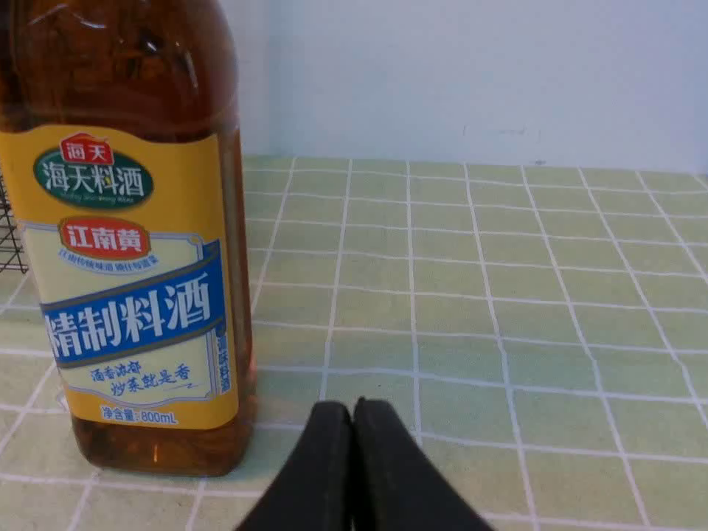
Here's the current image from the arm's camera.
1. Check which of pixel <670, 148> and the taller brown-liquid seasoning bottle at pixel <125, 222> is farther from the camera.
pixel <670, 148>
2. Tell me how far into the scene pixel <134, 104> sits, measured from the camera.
20.0 centimeters
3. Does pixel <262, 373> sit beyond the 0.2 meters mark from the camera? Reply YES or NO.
YES
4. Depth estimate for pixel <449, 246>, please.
47.0 centimeters
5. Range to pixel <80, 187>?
21.6 centimeters
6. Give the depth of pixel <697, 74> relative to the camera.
54.0 centimeters
